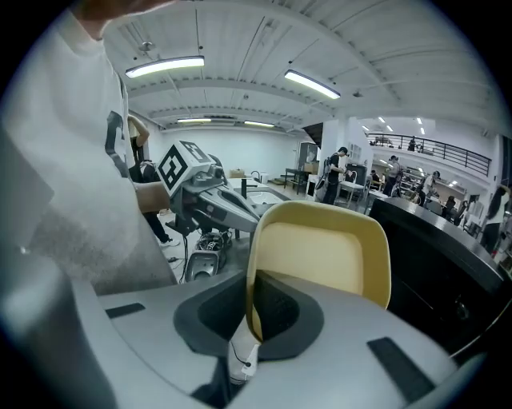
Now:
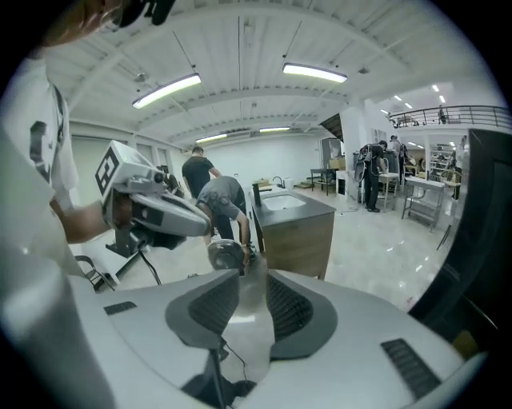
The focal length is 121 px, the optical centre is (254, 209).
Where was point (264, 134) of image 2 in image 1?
[247, 126]
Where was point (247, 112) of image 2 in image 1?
[237, 102]
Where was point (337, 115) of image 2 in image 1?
[320, 124]
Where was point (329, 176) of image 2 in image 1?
[301, 178]
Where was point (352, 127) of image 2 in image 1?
[332, 138]
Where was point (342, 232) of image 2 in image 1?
hidden
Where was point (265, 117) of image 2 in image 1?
[253, 110]
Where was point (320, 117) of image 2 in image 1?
[304, 121]
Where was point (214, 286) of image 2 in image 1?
on the gripper
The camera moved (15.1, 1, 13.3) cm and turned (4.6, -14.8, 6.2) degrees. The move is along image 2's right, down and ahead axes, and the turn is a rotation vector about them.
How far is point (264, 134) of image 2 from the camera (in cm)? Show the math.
Same point in image 1: (247, 126)
Lens distortion: too large to triangulate
Depth ~ 410.0 cm
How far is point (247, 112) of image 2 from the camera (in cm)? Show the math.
Same point in image 1: (237, 102)
Lens distortion: too large to triangulate
Depth ~ 290.5 cm
